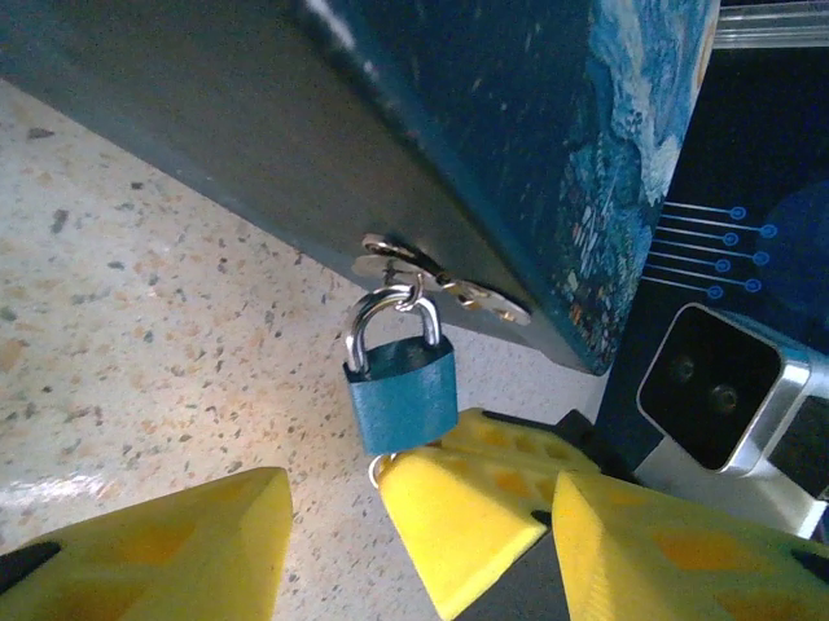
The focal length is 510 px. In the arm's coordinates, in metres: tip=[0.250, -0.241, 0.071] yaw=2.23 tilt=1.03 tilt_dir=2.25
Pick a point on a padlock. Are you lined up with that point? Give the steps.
Padlock: pixel (403, 391)
Spot straight below the gripper: (206, 393)
Gap right in the image ≈ 0.017 m
Gap up in the image ≈ 0.007 m
Image right, in the arm's axes = (cos(yaw), sin(yaw)) = (cos(2.23), sin(2.23)) = (-0.612, 0.790)
Image up, in the arm's axes = (-sin(yaw), cos(yaw)) = (-0.790, -0.612)
Move = gap right × image right + gap up × image up = 0.017 × (-0.612, 0.790) + 0.007 × (-0.790, -0.612) = (-0.016, 0.009) m
Target = tip + move = (0.250, -0.241) + (-0.016, 0.009) = (0.234, -0.232) m
Length of the move = √((-0.016)² + 0.009²) = 0.018 m
Lined up (within 0.02 m)? 0.018 < 0.02, so yes
